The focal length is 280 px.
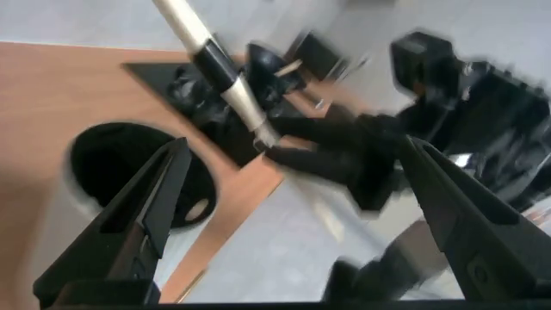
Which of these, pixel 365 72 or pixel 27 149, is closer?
pixel 27 149

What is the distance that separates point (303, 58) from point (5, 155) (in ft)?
5.386

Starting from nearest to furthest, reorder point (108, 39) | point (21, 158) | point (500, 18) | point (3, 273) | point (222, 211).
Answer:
point (3, 273) < point (21, 158) < point (222, 211) < point (108, 39) < point (500, 18)

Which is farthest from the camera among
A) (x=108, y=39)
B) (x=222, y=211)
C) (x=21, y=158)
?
(x=108, y=39)

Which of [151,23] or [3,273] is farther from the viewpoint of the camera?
[151,23]

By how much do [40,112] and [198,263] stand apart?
15.11 inches

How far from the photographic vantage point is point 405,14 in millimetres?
1903

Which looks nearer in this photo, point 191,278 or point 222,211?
point 191,278

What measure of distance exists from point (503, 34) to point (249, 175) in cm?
193.9

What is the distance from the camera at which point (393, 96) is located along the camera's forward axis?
2.052m

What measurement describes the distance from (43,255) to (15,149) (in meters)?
0.256

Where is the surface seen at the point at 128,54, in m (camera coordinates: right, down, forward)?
(-0.426, -0.303, 0.808)

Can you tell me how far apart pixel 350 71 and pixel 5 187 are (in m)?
2.123

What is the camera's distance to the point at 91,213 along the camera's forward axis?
0.207 m

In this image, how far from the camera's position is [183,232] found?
24.4 cm

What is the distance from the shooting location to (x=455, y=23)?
1.792 metres

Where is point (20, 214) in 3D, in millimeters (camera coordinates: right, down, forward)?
(-324, 73, 350)

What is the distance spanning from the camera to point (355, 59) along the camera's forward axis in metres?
2.110

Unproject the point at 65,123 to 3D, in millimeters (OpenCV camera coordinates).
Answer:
(-379, -63, 500)

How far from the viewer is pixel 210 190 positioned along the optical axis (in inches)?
11.53

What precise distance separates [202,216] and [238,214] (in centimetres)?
36.3

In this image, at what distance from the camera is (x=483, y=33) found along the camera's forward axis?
5.719ft

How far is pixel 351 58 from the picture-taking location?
2.111 meters
